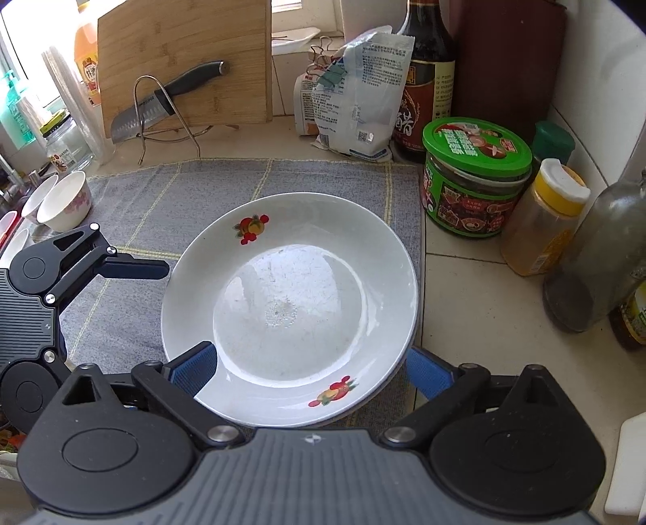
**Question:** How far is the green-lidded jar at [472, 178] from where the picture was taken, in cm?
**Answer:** 20.0

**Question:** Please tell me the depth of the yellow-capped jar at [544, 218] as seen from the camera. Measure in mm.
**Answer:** 179

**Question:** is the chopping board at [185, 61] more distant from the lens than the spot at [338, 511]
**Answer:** yep

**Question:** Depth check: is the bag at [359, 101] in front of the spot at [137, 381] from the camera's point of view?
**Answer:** nope

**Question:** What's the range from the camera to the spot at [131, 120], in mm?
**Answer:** 375

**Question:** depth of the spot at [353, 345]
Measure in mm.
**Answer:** 185

